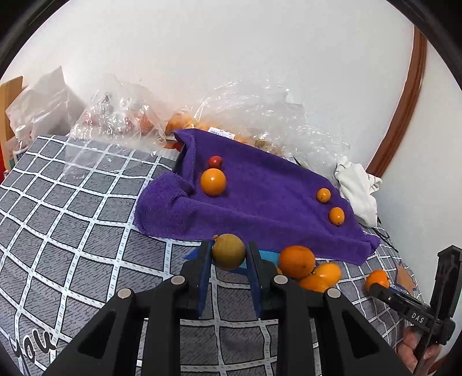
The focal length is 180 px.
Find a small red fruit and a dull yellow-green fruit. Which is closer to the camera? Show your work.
Small red fruit: at (215, 161), depth ≈ 26.7 cm
Dull yellow-green fruit: at (228, 251), depth ≈ 11.0 cm
Comparison: 11.0 < 26.7
Closer to the camera: dull yellow-green fruit
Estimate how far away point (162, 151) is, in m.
0.281
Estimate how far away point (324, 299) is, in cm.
6.3
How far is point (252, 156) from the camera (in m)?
0.338
